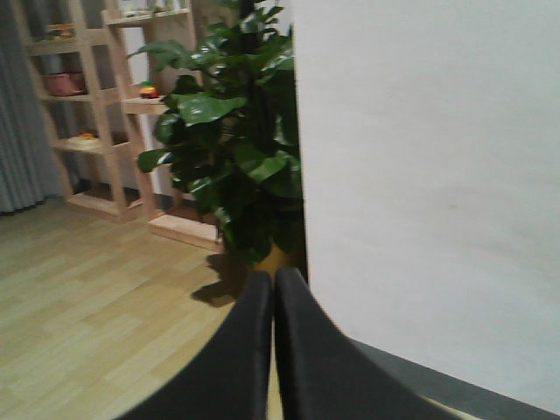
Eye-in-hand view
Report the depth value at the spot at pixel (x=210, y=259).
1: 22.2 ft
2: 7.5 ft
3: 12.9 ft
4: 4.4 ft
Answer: 2: 7.5 ft
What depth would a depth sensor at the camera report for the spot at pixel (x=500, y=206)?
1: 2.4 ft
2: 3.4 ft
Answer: 2: 3.4 ft
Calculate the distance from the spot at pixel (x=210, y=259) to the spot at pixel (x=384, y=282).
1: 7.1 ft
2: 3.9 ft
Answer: 2: 3.9 ft
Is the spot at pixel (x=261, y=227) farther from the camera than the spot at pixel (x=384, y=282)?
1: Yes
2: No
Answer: 1: Yes
